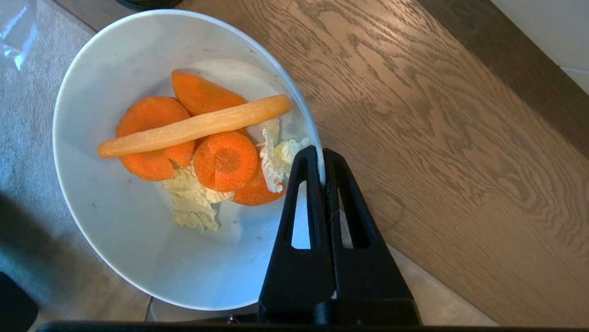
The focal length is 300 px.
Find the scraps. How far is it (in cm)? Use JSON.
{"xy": [203, 148], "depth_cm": 14.0}
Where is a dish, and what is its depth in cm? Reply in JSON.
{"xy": [115, 216], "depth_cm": 14.4}
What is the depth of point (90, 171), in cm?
13.9
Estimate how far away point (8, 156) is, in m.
0.78
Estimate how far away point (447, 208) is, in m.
0.71
